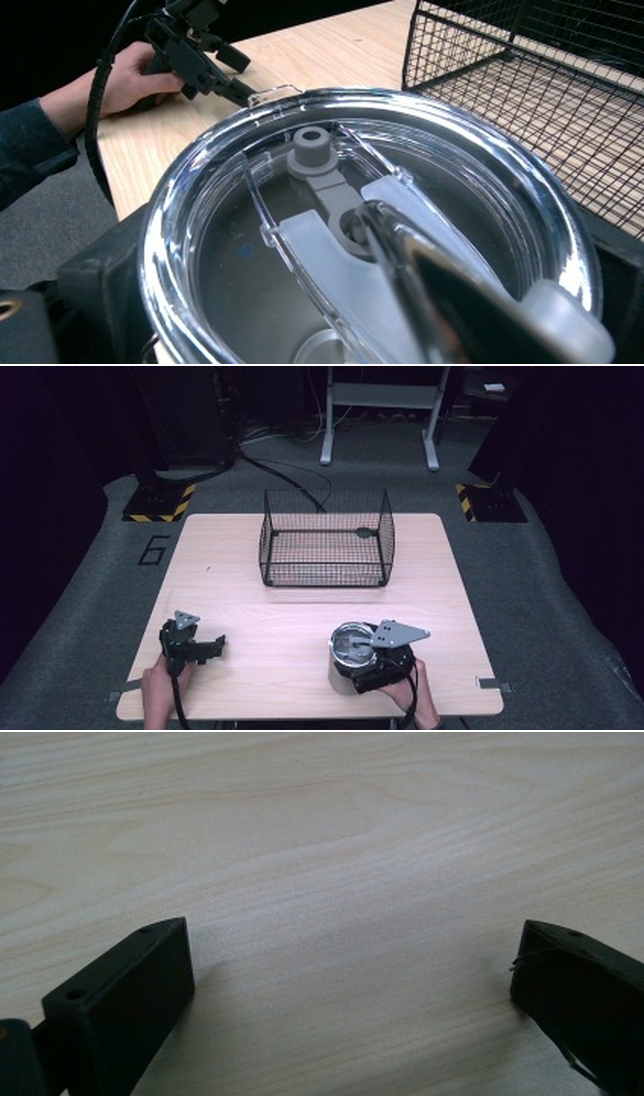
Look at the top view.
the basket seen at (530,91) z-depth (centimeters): 39.2
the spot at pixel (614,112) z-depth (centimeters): 35.6
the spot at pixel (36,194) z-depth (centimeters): 122.8
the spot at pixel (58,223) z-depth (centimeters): 113.5
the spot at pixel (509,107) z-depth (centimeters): 37.1
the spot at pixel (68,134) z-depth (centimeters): 35.9
